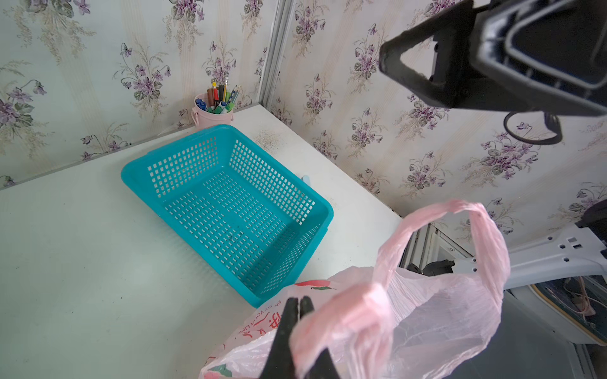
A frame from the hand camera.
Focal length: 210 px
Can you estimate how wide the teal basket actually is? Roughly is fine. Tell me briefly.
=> Width-wise, the teal basket comes in at 35cm.
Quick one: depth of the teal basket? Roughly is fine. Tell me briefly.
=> The teal basket is at a depth of 52cm.
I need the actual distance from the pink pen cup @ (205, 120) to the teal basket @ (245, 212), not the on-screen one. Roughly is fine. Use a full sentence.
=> The actual distance between the pink pen cup @ (205, 120) and the teal basket @ (245, 212) is close to 24cm.
